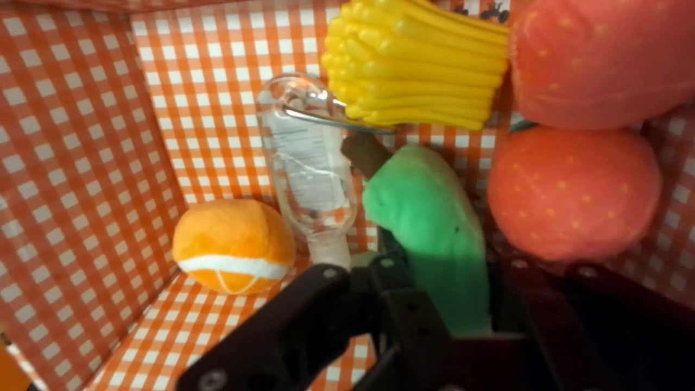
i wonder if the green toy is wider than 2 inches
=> No
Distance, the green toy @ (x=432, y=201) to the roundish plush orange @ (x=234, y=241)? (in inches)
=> approx 3.6 inches
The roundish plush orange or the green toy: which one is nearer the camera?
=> It looks like the green toy is nearer.
